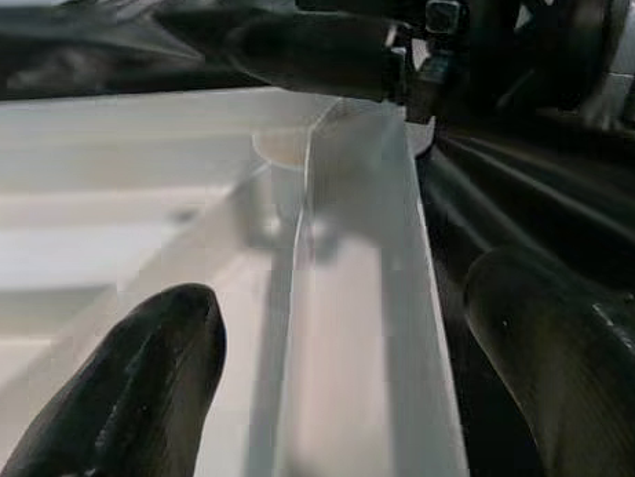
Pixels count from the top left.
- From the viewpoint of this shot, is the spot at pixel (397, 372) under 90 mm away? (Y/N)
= N.
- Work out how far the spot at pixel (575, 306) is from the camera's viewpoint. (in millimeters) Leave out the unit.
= 77
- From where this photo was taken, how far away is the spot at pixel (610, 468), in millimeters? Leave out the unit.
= 66
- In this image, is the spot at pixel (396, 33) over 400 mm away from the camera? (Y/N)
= N.
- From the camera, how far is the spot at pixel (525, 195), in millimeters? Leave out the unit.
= 276
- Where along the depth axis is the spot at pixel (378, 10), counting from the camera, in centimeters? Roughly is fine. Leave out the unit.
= 22
